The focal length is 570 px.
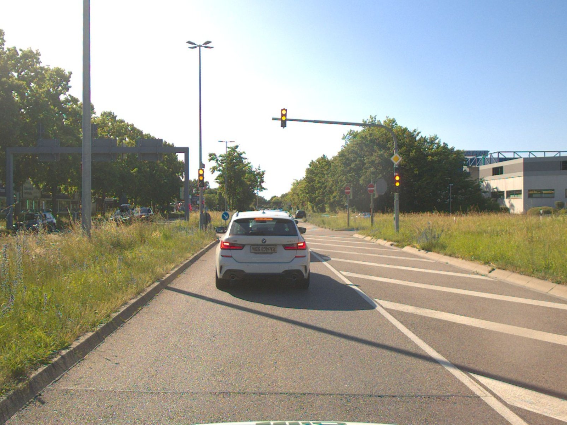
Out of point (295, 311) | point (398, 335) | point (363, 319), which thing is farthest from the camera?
point (295, 311)

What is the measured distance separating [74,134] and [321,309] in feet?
200

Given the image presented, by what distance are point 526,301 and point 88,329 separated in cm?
731

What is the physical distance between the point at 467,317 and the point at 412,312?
79cm

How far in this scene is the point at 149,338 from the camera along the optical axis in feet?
22.3

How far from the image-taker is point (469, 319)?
829 cm

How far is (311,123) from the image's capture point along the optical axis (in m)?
27.5

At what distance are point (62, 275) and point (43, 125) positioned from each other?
159ft

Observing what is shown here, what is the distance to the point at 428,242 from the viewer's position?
68.4ft

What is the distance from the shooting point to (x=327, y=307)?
9.06 meters

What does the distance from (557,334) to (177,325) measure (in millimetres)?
4900

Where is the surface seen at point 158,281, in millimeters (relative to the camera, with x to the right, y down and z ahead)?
(-2454, 1289, 11208)

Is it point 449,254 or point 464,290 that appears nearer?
point 464,290

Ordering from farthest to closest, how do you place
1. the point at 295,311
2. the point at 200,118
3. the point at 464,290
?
the point at 200,118, the point at 464,290, the point at 295,311

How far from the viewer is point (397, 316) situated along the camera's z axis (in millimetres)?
8359

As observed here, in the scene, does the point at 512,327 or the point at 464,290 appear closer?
the point at 512,327

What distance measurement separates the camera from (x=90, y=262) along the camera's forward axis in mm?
11767

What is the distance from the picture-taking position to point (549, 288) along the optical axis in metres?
11.5

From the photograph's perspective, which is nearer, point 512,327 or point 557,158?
point 512,327

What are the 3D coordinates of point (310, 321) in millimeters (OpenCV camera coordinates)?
(372, 1428, 7882)

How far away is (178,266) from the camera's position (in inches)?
551

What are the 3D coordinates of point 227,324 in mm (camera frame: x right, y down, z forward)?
(-760, 1444, 7702)

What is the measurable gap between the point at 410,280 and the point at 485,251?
5020 mm
